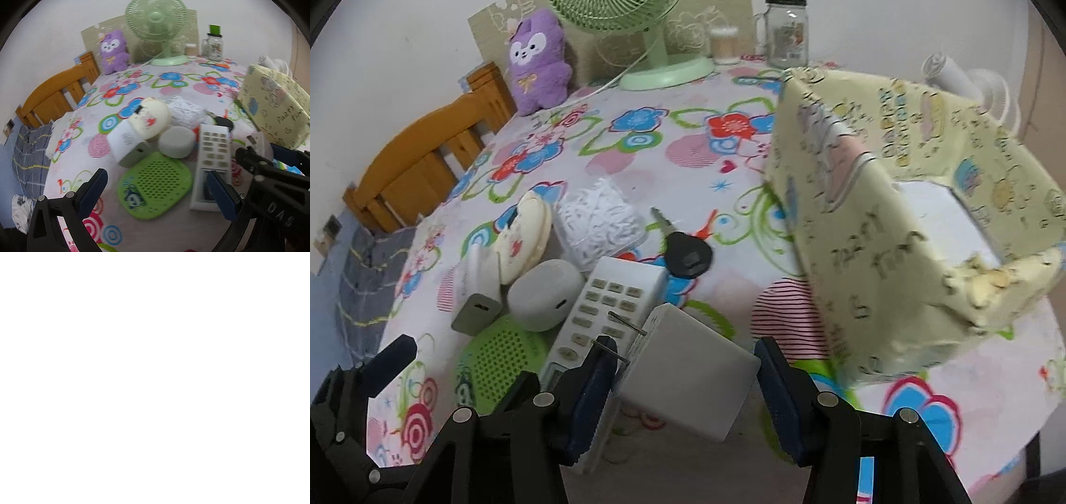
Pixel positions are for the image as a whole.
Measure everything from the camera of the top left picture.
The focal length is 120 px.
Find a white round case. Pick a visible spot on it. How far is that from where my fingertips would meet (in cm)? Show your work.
Where the fingertips would meet: at (156, 166), depth ≈ 13.1 cm
White round case: at (176, 141), depth ≈ 15.7 cm
Forward = object depth − fingertip depth = 15.7 − 13.1 = 2.6 cm
Right of the fingertips ≈ 2.7 cm
Down from the fingertips ≈ -2.6 cm
Straight-line distance = √(forward² + right² + down²) = √(2.6² + 2.7² + (-2.6)²) = 4.6 cm
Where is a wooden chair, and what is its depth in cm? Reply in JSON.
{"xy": [58, 93], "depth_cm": 53.5}
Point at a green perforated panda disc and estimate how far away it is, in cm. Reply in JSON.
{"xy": [155, 186], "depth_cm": 13.4}
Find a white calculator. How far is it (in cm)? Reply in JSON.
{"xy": [214, 153], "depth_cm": 13.2}
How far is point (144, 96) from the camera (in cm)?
28.0
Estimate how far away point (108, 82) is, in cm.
39.8
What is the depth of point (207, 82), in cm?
29.2
